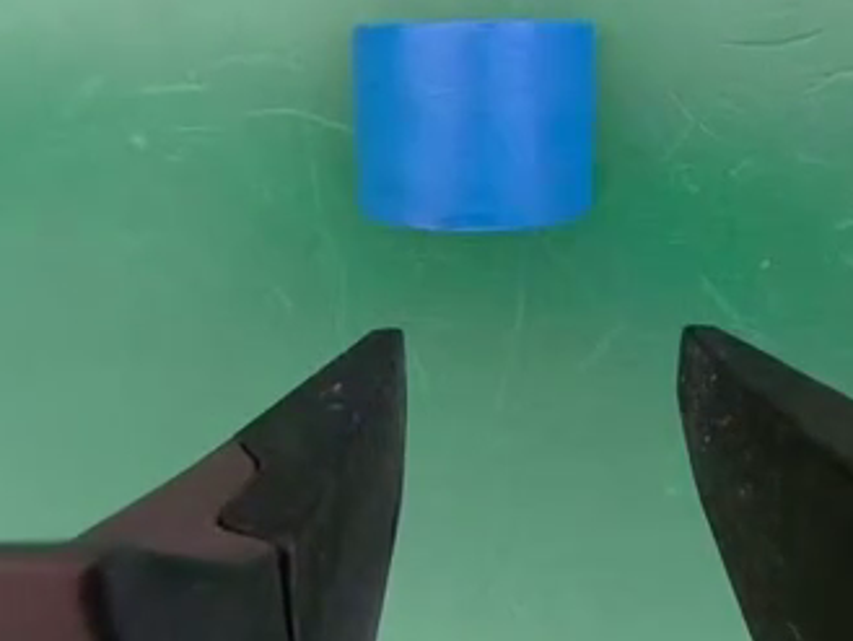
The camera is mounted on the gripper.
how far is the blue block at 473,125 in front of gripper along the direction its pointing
0.011m
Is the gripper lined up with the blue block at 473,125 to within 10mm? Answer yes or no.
No
